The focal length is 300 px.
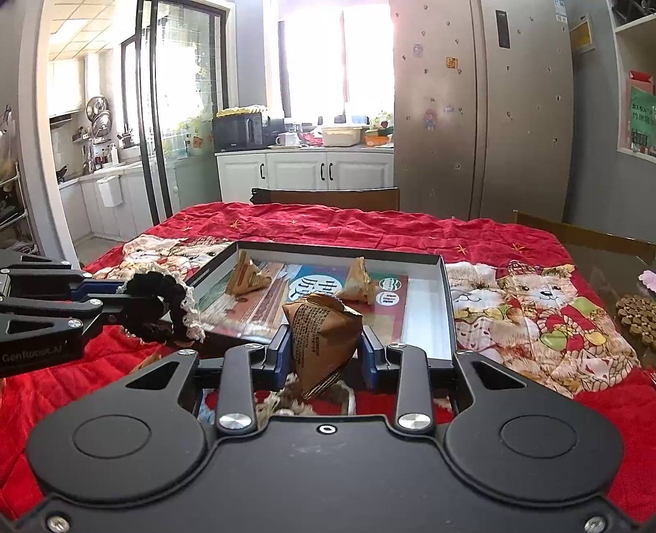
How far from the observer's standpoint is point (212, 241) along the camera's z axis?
589 mm

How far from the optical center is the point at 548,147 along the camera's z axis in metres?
1.093

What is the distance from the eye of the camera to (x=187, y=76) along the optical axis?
1.861m

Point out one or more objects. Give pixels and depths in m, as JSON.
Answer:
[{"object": "brown pyramid-shaped snack packet", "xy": [322, 340], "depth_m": 0.126}, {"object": "red quilted teddy-bear cloth", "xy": [533, 312], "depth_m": 0.329}]

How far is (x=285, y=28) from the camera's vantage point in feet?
6.543

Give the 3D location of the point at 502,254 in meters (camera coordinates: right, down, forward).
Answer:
(0.311, -0.006, 0.474)

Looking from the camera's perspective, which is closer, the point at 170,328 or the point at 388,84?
the point at 170,328

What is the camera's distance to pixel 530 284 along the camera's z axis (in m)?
0.383

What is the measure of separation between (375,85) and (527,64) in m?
1.226

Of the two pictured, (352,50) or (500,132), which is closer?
(500,132)

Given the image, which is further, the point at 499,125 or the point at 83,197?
the point at 83,197

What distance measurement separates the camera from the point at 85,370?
257 mm

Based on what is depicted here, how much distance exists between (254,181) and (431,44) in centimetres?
150.0

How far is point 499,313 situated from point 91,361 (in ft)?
1.669

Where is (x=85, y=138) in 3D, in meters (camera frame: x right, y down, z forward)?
(-3.045, -1.512, 2.760)

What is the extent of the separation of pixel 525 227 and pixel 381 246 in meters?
0.352

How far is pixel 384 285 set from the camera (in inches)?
15.87

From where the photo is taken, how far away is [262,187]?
2130mm
